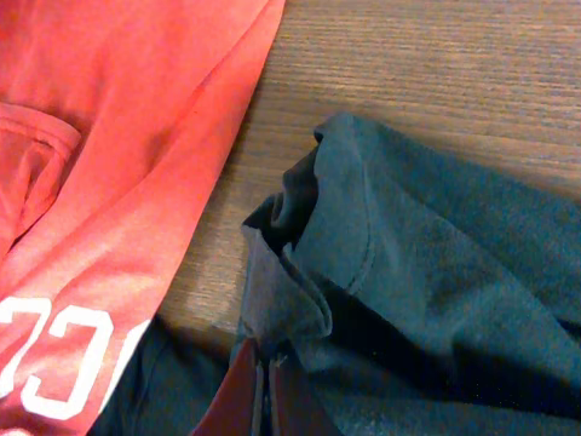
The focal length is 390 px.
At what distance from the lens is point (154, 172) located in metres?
0.19

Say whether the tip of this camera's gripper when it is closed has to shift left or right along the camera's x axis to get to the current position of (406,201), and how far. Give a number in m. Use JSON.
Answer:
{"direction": "right", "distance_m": 0.059}

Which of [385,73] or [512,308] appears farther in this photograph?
[385,73]

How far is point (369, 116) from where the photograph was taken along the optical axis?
19.8cm

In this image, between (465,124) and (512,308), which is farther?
(465,124)

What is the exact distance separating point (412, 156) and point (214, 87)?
0.334 ft

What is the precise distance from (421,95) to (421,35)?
3.0 centimetres

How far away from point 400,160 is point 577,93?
0.09 m

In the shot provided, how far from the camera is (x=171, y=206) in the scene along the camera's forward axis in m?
0.19

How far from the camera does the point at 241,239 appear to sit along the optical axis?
0.663 feet

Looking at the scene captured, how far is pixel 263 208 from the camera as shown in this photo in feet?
0.61

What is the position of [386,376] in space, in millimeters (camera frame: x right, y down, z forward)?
(43, 71, 178)

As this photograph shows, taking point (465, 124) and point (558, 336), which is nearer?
point (558, 336)

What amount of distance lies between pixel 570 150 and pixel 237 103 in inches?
6.20

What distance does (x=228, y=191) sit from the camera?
205mm

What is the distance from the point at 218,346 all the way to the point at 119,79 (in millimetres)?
144

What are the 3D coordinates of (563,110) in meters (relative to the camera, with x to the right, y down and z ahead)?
(0.125, -0.049, 0.186)

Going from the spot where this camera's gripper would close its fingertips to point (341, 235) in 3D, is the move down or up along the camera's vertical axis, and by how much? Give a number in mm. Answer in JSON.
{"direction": "up", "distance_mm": 26}

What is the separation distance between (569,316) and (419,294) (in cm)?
6.4

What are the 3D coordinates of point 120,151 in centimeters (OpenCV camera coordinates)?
(-8.3, -3.2, 18.7)

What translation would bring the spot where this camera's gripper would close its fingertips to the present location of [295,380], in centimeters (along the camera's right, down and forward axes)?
(0.7, -0.5, -2.4)

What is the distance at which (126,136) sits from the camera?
0.19 meters

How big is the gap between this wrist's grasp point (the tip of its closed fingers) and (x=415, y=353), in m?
0.11

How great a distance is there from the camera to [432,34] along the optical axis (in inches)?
7.75

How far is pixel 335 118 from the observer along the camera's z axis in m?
0.19
